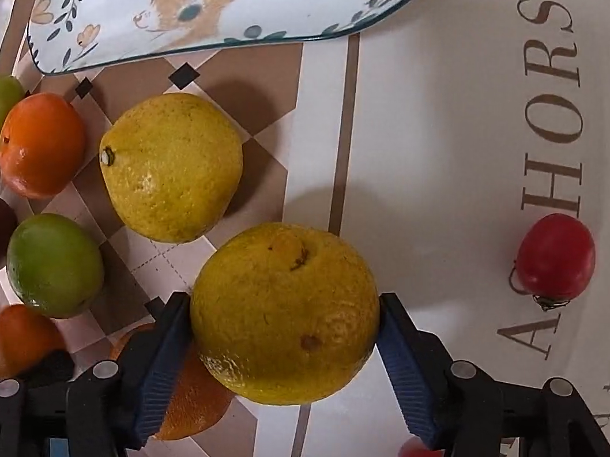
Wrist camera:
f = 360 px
Input: In image pixel coordinates, with x growing rightward, does the orange at (43,137) have a smaller x value than the yellow lemon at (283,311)?
Output: yes
Input: Counting the yellow lemon and the orange at (43,137), how many lie further right in the image than the orange at (43,137): none or one?
Output: one
Input: A helper must lay a rope straight from the camera to one object. Which requires the longest rope, the yellow lemon or the orange at (43,137)?
Output: the orange
